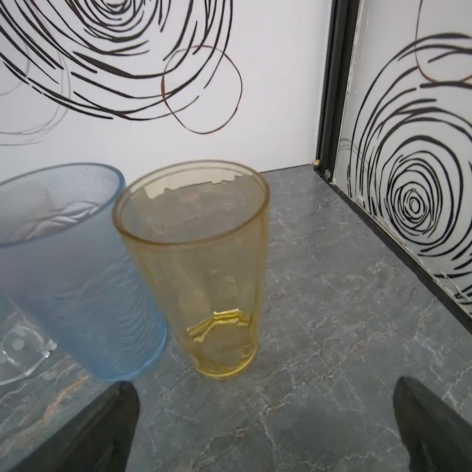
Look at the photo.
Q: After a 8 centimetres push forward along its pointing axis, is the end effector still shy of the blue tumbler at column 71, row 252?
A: No
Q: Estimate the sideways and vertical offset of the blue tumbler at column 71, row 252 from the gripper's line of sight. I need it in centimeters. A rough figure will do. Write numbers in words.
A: Nine centimetres left; two centimetres up
